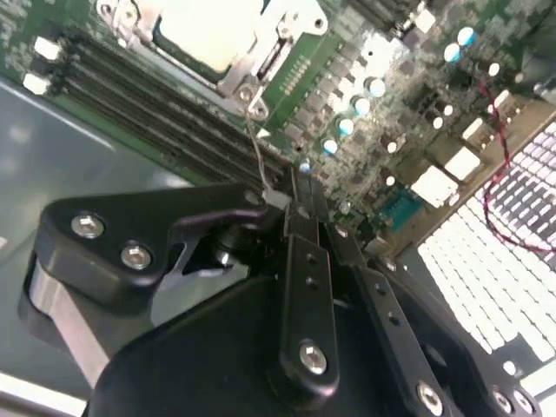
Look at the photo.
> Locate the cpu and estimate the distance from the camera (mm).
(213, 29), 175 millimeters
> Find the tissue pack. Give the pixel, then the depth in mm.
I can't spot any tissue pack.
